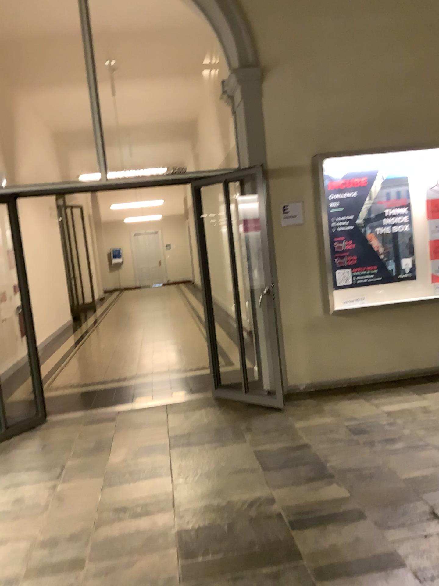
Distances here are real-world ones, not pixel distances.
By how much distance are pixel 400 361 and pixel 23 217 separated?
3.95 m

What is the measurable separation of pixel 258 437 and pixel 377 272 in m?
2.03

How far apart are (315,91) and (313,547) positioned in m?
3.80

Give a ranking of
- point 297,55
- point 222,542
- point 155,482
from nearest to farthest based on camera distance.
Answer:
point 222,542 → point 155,482 → point 297,55

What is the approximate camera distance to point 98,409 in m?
4.67

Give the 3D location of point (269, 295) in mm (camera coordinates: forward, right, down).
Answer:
(4445, 468, 80)

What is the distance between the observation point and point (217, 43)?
4.57 m

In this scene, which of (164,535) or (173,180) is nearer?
(164,535)

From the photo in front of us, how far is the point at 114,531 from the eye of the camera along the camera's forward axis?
104 inches

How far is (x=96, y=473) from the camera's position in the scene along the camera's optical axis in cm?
337

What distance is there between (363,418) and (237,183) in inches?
88.6

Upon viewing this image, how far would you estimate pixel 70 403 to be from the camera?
4.86m

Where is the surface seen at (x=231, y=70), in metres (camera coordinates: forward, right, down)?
(4.50, 0.11, -1.99)

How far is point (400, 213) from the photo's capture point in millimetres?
4676

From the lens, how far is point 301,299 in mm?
4648

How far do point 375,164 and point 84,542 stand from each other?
3888 mm

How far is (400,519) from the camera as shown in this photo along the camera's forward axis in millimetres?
2504

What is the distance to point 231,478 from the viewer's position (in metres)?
3.10

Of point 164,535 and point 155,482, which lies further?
point 155,482

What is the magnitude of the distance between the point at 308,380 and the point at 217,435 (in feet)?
4.26

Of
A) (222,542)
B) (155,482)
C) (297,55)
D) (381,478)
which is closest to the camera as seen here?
(222,542)

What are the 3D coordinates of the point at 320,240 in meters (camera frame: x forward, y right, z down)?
(4.53, 0.95, -0.43)
